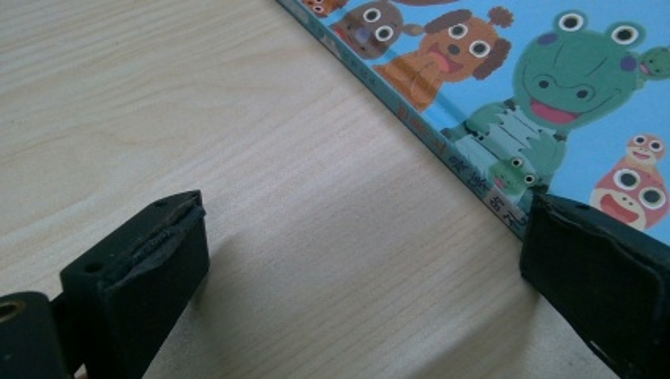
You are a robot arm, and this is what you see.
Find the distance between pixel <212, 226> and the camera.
approximately 4 inches
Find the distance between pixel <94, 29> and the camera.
approximately 6 inches
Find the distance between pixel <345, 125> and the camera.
approximately 5 inches
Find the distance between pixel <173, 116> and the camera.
approximately 5 inches
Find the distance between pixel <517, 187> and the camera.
approximately 4 inches
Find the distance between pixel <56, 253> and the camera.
approximately 4 inches
